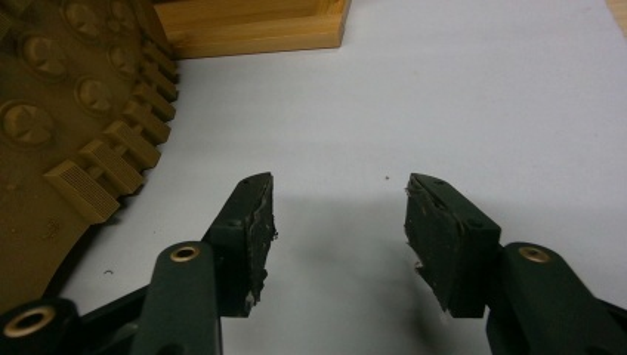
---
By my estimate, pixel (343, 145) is 6.0 inches from the camera.
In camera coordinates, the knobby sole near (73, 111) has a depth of 5.0 inches.
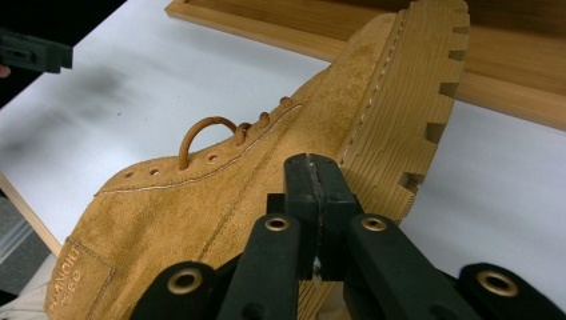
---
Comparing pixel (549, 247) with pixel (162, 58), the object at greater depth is pixel (162, 58).
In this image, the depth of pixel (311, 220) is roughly 3.2 inches.
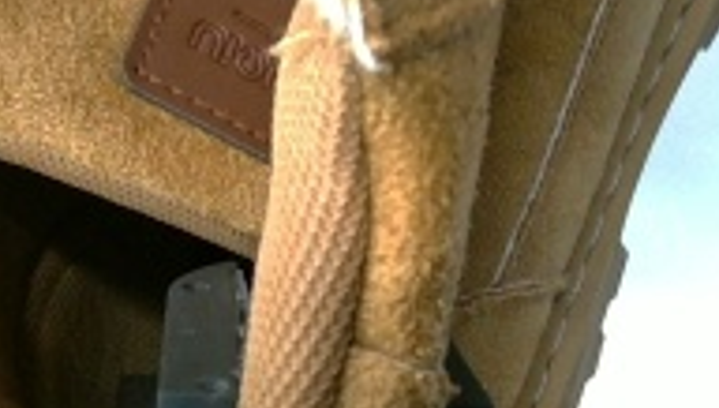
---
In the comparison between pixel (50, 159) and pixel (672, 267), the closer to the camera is pixel (50, 159).
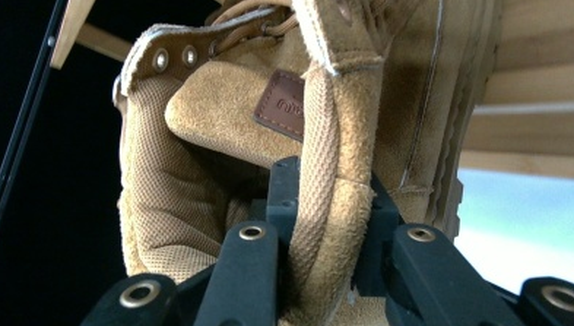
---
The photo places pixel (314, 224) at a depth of 2.9 inches.
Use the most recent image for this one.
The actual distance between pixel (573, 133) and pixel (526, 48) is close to 7.2 inches.
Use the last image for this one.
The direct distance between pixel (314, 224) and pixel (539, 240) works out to 12.7 inches.
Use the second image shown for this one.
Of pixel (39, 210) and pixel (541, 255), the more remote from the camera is pixel (39, 210).
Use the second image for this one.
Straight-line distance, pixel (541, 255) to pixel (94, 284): 10.8 inches.
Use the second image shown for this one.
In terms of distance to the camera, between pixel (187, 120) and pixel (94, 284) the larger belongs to pixel (187, 120).
